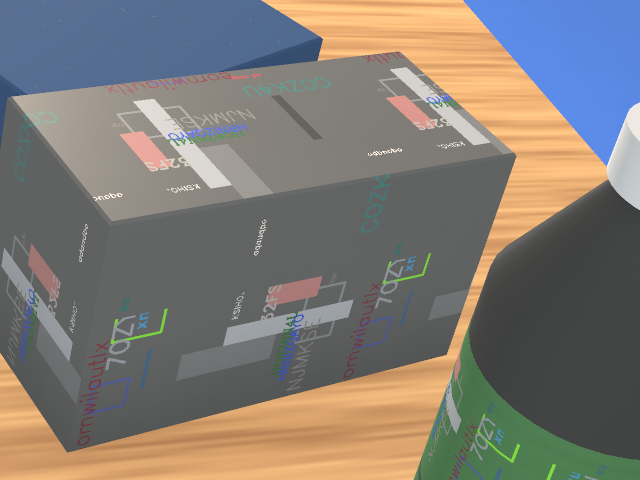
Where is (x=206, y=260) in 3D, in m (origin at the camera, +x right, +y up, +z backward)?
(-0.030, -0.005, -0.421)

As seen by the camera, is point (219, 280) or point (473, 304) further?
point (473, 304)

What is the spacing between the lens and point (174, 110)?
1.456ft

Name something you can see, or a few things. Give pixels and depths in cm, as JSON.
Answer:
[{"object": "box", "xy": [235, 237], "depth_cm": 42.2}]

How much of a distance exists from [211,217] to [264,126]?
0.151 ft

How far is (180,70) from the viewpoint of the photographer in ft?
1.711

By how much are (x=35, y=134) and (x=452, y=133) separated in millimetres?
124

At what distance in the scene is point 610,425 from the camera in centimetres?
33.7

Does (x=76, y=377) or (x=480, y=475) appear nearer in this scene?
(x=480, y=475)

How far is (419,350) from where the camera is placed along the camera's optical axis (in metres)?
0.501

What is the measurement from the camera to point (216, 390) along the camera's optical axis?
17.95 inches

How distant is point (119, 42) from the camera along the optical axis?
0.527 m

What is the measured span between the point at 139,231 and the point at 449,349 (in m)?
0.148

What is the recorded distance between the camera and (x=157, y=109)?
0.442 m

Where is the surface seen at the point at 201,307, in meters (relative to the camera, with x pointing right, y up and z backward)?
(-0.032, -0.018, -0.431)

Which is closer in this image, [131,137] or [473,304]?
[131,137]

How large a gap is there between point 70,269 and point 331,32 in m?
0.288

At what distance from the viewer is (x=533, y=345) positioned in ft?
1.113
